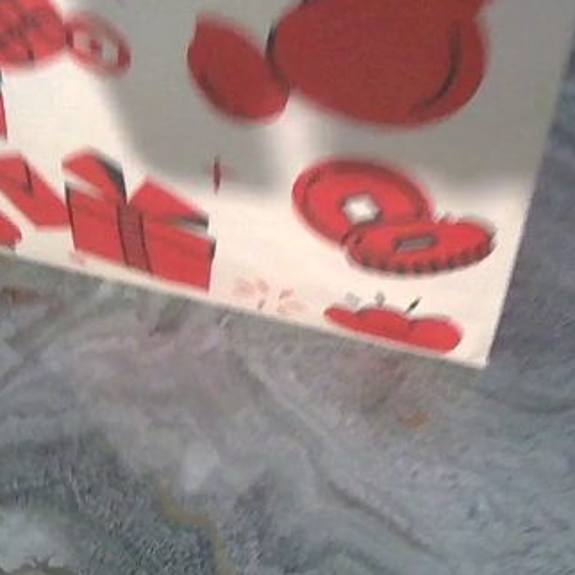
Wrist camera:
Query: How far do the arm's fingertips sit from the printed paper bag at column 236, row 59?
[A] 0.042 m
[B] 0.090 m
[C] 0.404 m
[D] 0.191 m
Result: [B]
